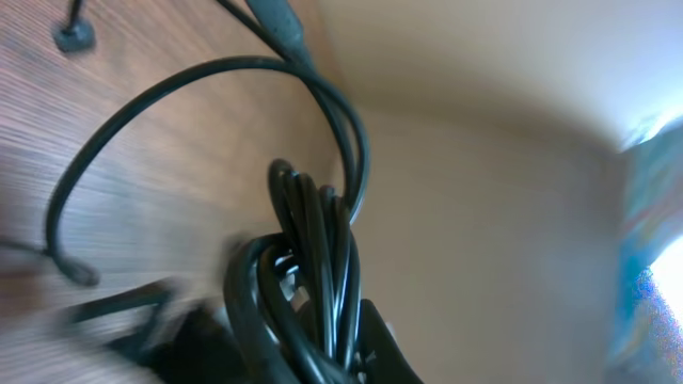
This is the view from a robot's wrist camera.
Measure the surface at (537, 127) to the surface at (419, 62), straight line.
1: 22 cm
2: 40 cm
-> 2
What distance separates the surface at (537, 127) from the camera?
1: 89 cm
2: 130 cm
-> 1
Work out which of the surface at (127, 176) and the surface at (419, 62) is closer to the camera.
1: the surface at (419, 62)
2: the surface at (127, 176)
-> 2
